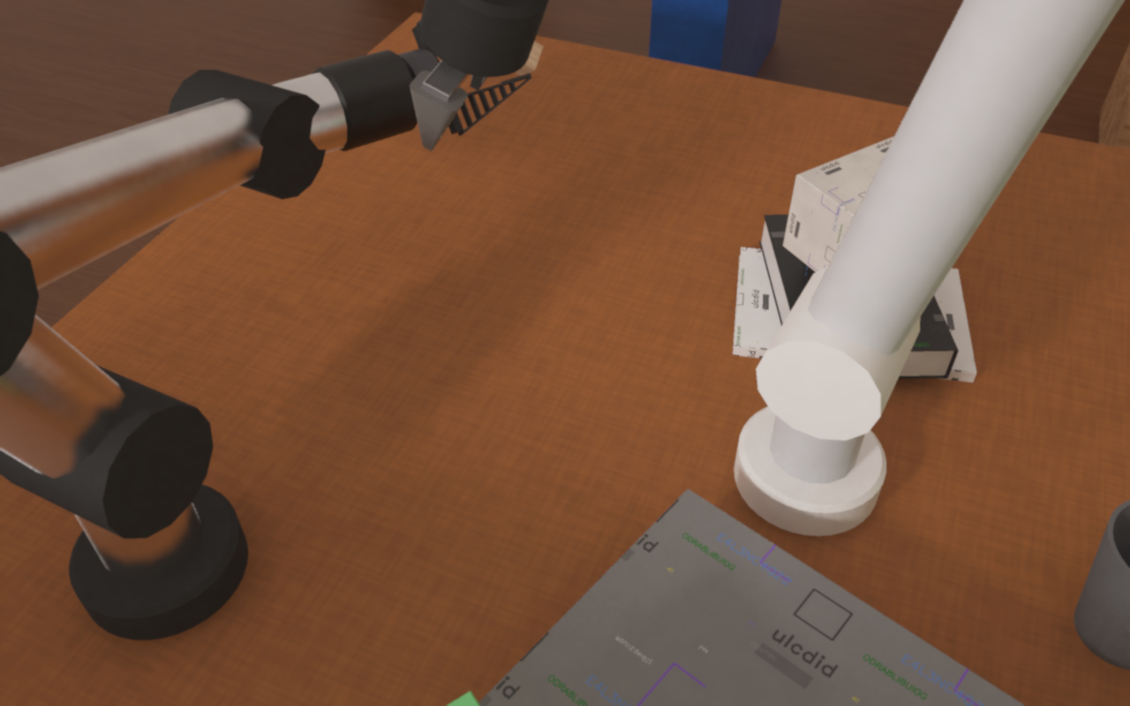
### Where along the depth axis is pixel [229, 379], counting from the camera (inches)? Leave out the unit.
31.9

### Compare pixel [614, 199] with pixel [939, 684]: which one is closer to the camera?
pixel [939, 684]

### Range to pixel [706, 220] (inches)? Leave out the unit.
37.9

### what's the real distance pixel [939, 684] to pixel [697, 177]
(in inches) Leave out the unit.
23.4

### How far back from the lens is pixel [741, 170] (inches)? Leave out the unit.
40.3

